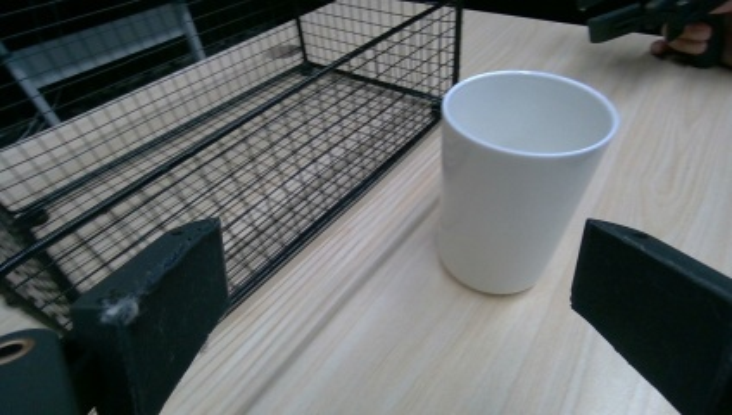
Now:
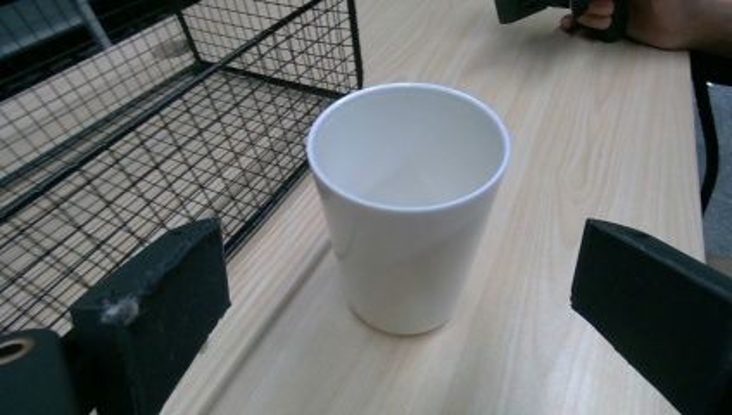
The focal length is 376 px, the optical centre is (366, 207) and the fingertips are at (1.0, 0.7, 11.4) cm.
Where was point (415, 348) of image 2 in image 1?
[501, 306]
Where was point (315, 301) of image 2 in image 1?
[410, 260]
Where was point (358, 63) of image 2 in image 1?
[456, 68]
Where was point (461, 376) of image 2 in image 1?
[543, 334]
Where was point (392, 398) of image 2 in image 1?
[480, 343]
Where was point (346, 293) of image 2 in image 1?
[439, 255]
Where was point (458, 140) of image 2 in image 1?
[562, 123]
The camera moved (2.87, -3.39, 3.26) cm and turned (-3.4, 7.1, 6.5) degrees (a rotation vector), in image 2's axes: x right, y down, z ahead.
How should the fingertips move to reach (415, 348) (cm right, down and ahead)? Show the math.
Match in image 1: (501, 306)
Lens distortion: small
Corrected for the turn = (501, 306) rotated by (3.4, -7.1, -6.5) degrees = (458, 267)
Shift in y = 267 - 348 = -81 px
Pixels from centre = 267 - 207 = 60 px
Depth = (focal length × move down - pixels from centre × move ahead) / shift = (376 × (-3.39) - 60 × 3.26) / (-81) = (-1274.64 - 195.6) / (-81) = -1470.24 / (-81) = 18.2 cm
Right of the camera = (x - centre x) × depth / focal length = (415 - 366) × 18.2 / 376 = 2.4 cm
Down from the camera = (y - centre y) × depth / focal length = (348 - 207) × 18.2 / 376 = 6.8 cm
From the fingertips = (right, down, depth) - fingertips = (2.4, 6.8, 18.2) - (1.0, 0.7, 11.4) = (1.4, 6.1, 6.8) cm
If I closed now, would that point be between the fingertips? no
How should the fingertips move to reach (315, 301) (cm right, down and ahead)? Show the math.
Match in image 1: (410, 260)
Lens distortion: small
Corrected for the turn = (410, 260) rotated by (3.4, -7.1, -6.5) degrees = (368, 234)
Shift in y = 234 - 301 = -67 px
Pixels from centre = 234 - 207 = 27 px
Depth = (focal length × move down - pixels from centre × move ahead) / shift = (376 × (-3.39) - 27 × 3.26) / (-67) = (-1274.64 - 88.02) / (-67) = -1362.66 / (-67) = 20.3 cm
Right of the camera = (x - centre x) × depth / focal length = (315 - 366) × 20.3 / 376 = -2.8 cm
Down from the camera = (y - centre y) × depth / focal length = (301 - 207) × 20.3 / 376 = 5.1 cm
From the fingertips = (right, down, depth) - fingertips = (-2.8, 5.1, 20.3) - (1.0, 0.7, 11.4) = (-3.8, 4.4, 8.9) cm
If I closed now, would that point be between the fingertips? no
